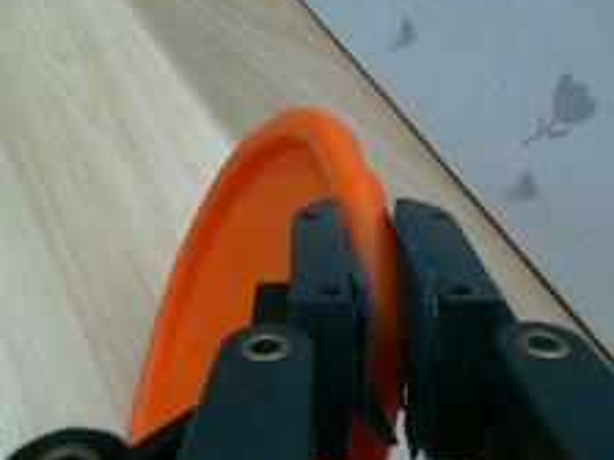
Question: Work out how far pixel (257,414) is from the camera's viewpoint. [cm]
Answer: I'd say 6.1 centimeters.

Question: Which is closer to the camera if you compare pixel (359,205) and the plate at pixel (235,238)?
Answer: Pixel (359,205).

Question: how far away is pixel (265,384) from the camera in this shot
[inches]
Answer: 2.6 inches from the camera.

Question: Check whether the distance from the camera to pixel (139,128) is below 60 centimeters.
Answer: yep

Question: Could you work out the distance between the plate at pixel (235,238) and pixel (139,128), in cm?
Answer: approx 11.3 centimeters

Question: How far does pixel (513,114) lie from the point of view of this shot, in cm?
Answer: Approximately 23.7 centimeters.

